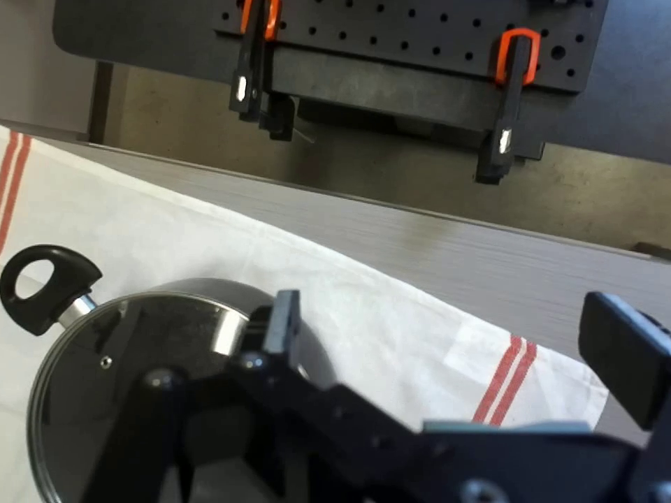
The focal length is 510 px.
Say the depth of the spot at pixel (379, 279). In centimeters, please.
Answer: 45.2 centimeters
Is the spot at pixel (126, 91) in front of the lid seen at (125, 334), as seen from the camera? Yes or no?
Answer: no
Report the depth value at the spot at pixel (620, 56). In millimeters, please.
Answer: 380 millimeters
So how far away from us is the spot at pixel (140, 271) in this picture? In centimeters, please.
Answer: 49.3 centimeters
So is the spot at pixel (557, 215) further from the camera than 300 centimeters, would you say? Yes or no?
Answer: no
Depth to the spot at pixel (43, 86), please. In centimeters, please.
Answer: 110.4 centimeters
